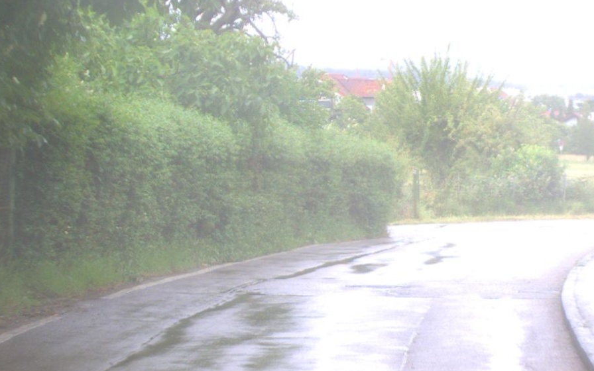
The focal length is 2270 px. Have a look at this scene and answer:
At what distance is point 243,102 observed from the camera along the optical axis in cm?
3058

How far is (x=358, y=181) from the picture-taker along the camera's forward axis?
4060cm

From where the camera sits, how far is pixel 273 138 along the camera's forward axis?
3129cm

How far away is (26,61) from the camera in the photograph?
1757 centimetres

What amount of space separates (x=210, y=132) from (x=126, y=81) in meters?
2.53

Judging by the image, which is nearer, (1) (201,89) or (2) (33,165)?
(2) (33,165)

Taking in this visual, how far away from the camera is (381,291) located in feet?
81.4

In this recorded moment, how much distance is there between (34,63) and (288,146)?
1215 cm

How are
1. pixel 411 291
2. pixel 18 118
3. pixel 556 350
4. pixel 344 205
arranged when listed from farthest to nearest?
pixel 344 205 → pixel 411 291 → pixel 18 118 → pixel 556 350

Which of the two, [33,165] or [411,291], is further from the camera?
[411,291]

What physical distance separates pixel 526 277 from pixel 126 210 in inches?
221

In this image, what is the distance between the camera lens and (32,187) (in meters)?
22.7

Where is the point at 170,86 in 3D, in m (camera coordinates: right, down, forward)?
(-1.71, -1.33, 30.75)

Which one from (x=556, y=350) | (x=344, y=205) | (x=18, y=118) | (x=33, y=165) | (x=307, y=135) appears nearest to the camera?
(x=556, y=350)

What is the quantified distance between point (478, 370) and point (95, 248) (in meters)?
8.52

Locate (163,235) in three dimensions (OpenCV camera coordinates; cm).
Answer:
(-155, 58, 2648)

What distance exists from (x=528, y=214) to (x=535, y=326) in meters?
48.4

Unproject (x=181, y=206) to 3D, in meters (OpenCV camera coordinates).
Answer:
(-1.39, 0.25, 27.40)

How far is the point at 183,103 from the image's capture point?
1158 inches

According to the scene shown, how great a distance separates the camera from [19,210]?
894 inches

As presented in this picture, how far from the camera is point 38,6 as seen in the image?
1684 centimetres

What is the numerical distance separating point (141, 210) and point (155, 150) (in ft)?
2.25

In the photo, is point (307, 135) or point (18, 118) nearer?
point (18, 118)
